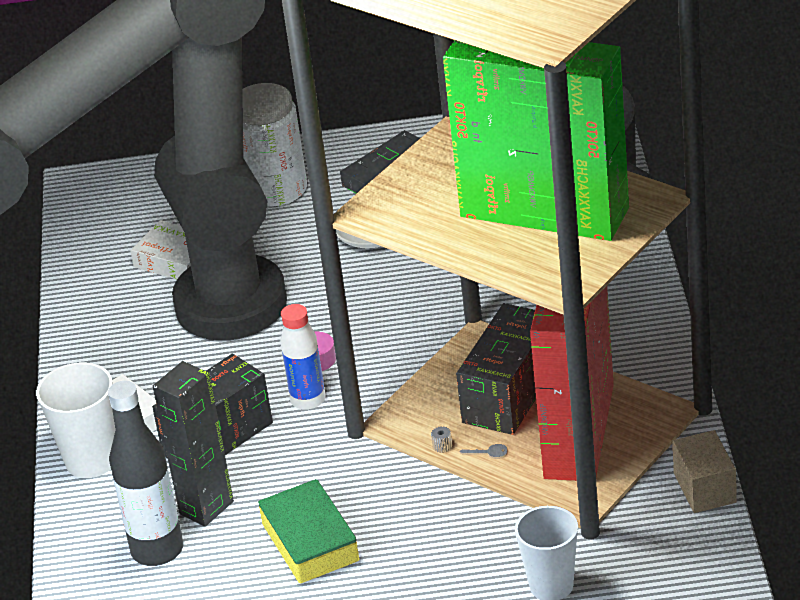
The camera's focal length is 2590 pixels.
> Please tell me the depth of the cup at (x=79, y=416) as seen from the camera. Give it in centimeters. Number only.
290
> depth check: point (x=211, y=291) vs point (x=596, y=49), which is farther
point (x=211, y=291)
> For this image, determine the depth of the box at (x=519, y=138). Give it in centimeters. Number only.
268
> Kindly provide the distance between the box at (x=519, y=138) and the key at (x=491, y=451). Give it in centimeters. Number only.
42
